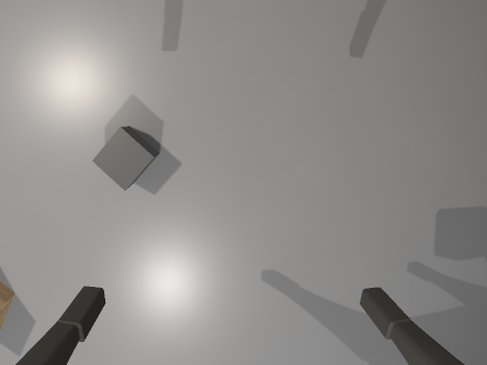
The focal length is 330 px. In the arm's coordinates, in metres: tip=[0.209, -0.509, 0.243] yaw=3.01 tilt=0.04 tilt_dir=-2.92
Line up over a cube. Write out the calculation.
Cube: at (125, 156)
Spot straight below the gripper: (217, 207)
Error right in the image ≈ -0.070 m
Error up in the image ≈ 0.045 m
Image right, in the arm's axes = (cos(yaw), sin(yaw)) = (cos(3.01), sin(3.01)) = (-0.991, 0.131)
Image up, in the arm's axes = (-sin(yaw), cos(yaw)) = (-0.131, -0.991)
Move = error right × image right + error up × image up = -0.070 × (-0.991, 0.131) + 0.045 × (-0.131, -0.991) = (0.063, -0.054) m
Target = tip + move = (0.209, -0.509) + (0.063, -0.054) = (0.272, -0.563) m
Distance to move = √(0.063² + (-0.054)²) = 0.083 m
Lined up before the move (within 0.02 m)? 0.083 ≥ 0.02, so no
